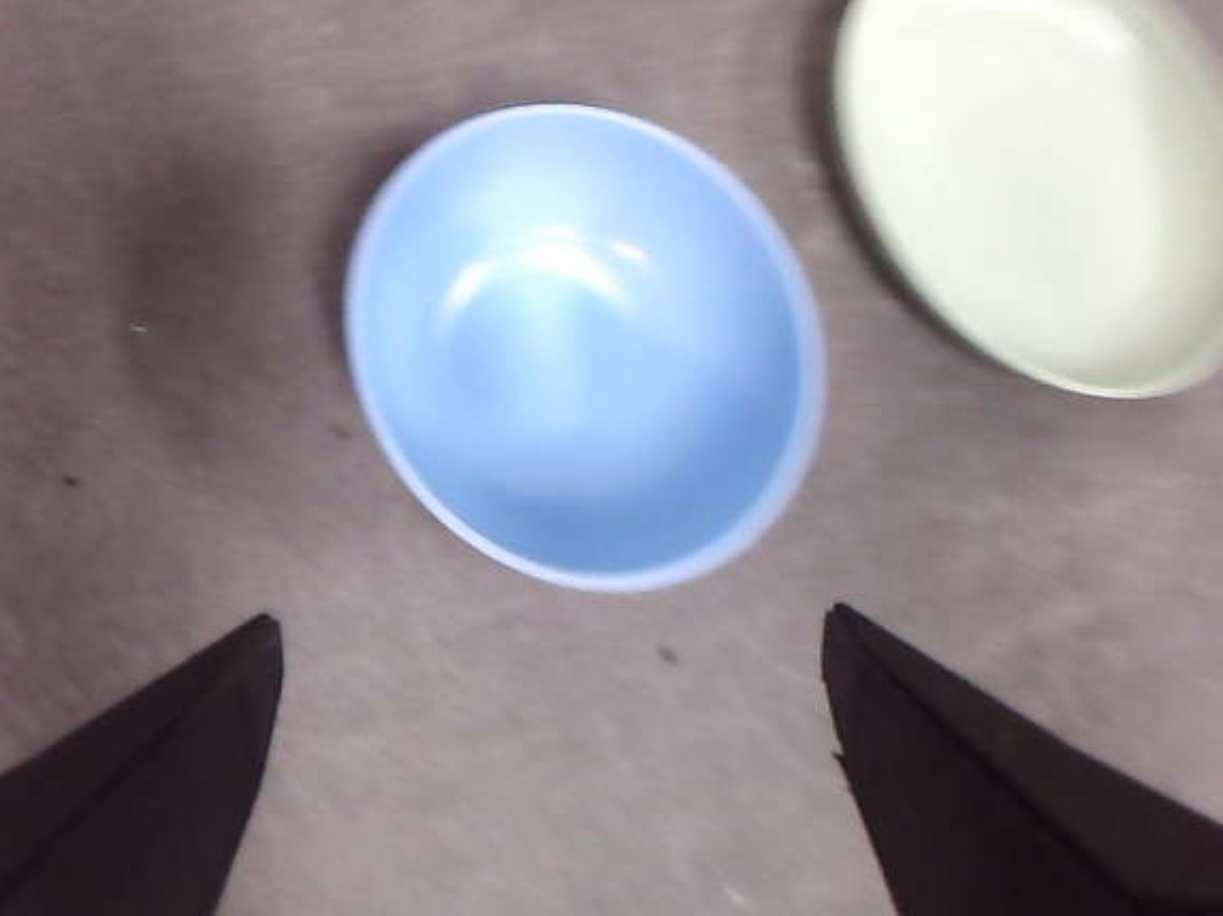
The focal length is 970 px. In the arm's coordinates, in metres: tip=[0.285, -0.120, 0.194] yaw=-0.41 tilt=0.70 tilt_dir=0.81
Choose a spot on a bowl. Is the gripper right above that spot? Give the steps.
Bowl: at (583, 344)
Going straight down, the gripper lands at: (400, 672)
Gap right in the image ≈ 0.054 m
Gap up in the image ≈ 0.102 m
Image right, in the arm's axes = (cos(yaw), sin(yaw)) = (cos(-0.41), sin(-0.41)) = (0.917, -0.399)
Image up, in the arm's axes = (-sin(yaw), cos(yaw)) = (0.399, 0.917)
Move = gap right · image right + gap up · image up = 0.054 · (0.917, -0.399) + 0.102 · (0.399, 0.917) = (0.090, 0.072) m
New position = tip + move = (0.285, -0.120) + (0.090, 0.072) = (0.375, -0.048) m
Distance to move = √(0.090² + 0.072²) = 0.115 m
Lined up (within 0.02 m)? 0.115 ≥ 0.02, so no
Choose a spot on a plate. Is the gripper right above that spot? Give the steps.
Plate: at (1029, 148)
Going straight down, the gripper lands at: (400, 672)
Gap right in the image ≈ 0.251 m
Gap up in the image ≈ 0.208 m
Image right, in the arm's axes = (cos(yaw), sin(yaw)) = (cos(-0.41), sin(-0.41)) = (0.917, -0.399)
Image up, in the arm's axes = (-sin(yaw), cos(yaw)) = (0.399, 0.917)
Move = gap right · image right + gap up · image up = 0.251 · (0.917, -0.399) + 0.208 · (0.399, 0.917) = (0.313, 0.091) m
New position = tip + move = (0.285, -0.120) + (0.313, 0.091) = (0.598, -0.029) m
Distance to move = √(0.313² + 0.091²) = 0.326 m
Lined up (within 0.02 m)? 0.326 ≥ 0.02, so no
